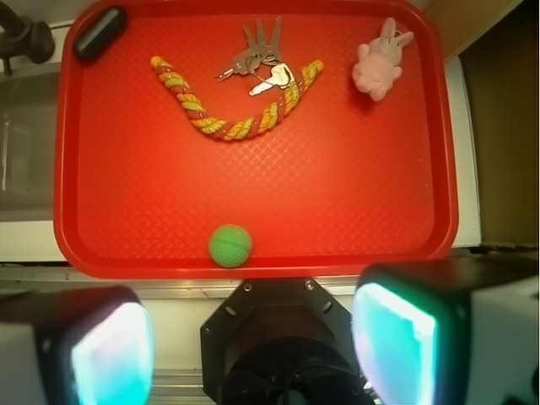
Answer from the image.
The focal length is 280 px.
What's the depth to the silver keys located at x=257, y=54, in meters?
About 0.289 m from the camera.
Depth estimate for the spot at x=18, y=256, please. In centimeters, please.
Close to 28.4 cm.
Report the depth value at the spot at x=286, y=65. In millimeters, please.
291 mm, roughly.
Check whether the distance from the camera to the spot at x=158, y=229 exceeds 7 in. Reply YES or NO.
YES
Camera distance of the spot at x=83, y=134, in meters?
It's about 0.288 m away.
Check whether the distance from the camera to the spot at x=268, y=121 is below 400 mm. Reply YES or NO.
YES
